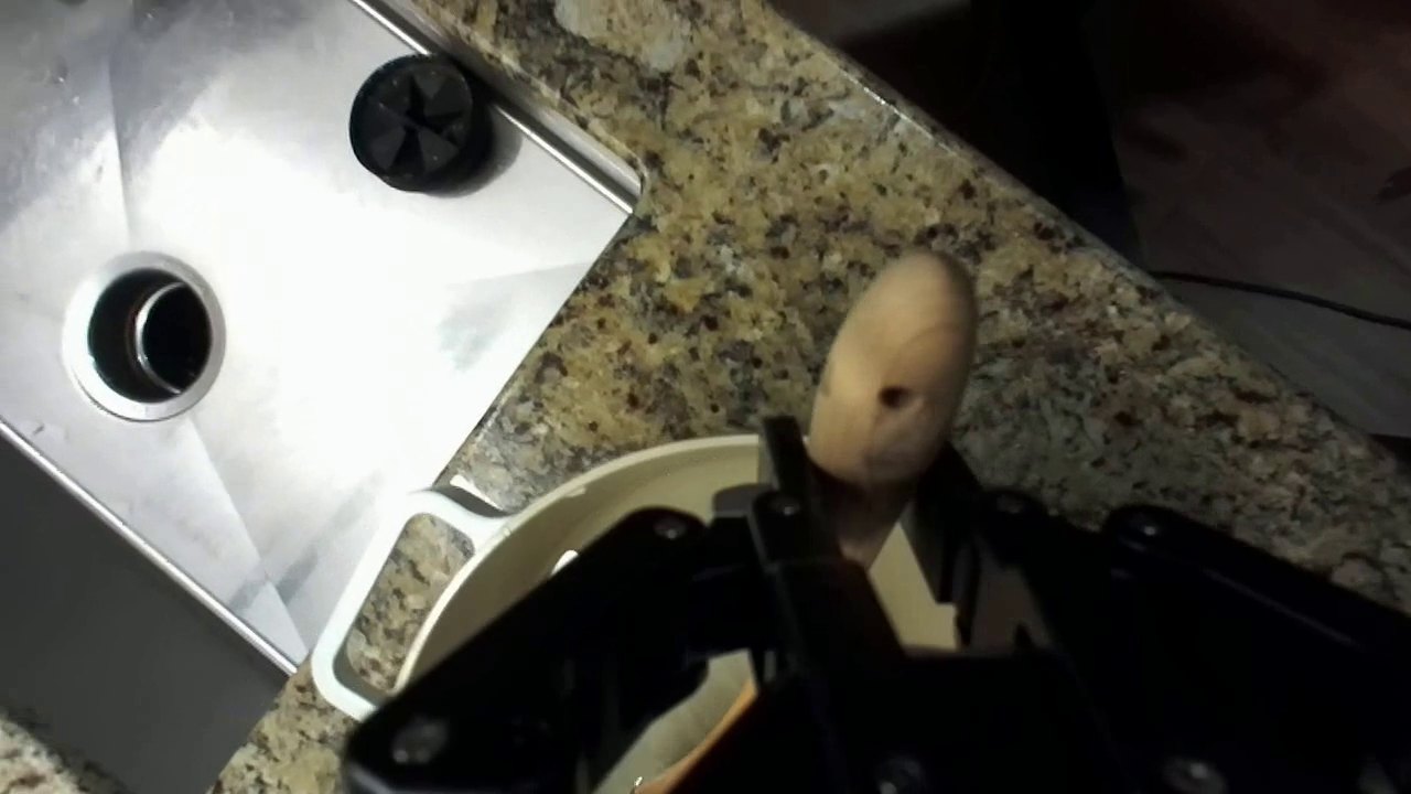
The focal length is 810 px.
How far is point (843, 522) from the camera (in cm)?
15.7
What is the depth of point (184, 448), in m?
0.54
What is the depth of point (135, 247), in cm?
54.6
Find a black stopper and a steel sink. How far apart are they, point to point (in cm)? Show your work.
Black stopper: at (417, 125), depth ~ 49.4 cm
Steel sink: at (330, 308), depth ~ 53.5 cm
Difference in the image plane ~ 12.9 cm
Depth difference = 53.5 - 49.4 = 4.1 cm
Distance = sqrt(difference in the image plane**2 + depth difference**2) = sqrt(12.9**2 + 4.1**2) = 13.5 cm
